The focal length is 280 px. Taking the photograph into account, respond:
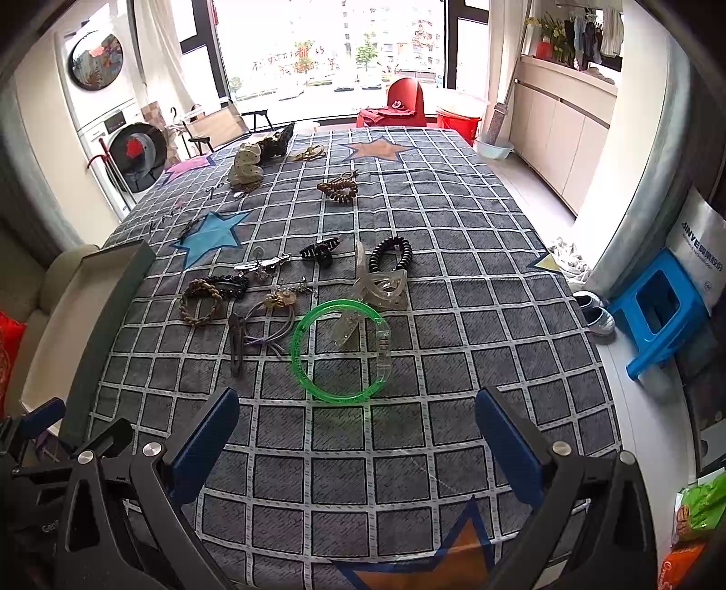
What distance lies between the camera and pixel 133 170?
1252 mm

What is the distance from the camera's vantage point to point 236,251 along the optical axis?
316mm

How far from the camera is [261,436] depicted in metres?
0.188

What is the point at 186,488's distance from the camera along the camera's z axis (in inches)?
2.35

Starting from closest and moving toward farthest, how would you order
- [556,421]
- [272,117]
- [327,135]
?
[556,421]
[327,135]
[272,117]

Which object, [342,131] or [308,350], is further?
[342,131]

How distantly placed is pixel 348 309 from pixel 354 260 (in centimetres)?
9.4

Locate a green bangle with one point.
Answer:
(339, 352)

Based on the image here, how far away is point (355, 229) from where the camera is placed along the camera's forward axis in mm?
320

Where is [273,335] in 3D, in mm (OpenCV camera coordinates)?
(-72, 22, 238)

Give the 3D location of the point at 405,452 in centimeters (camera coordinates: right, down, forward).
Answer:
(3.5, 9.9, 17.5)

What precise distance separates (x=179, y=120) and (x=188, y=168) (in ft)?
5.248

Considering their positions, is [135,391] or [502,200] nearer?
[135,391]

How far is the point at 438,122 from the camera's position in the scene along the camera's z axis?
1575mm

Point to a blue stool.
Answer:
(658,304)

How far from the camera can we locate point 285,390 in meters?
0.210

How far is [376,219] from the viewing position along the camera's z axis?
0.330 m

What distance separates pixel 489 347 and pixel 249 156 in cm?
46.7

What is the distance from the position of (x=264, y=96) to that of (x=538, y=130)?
204.3 centimetres
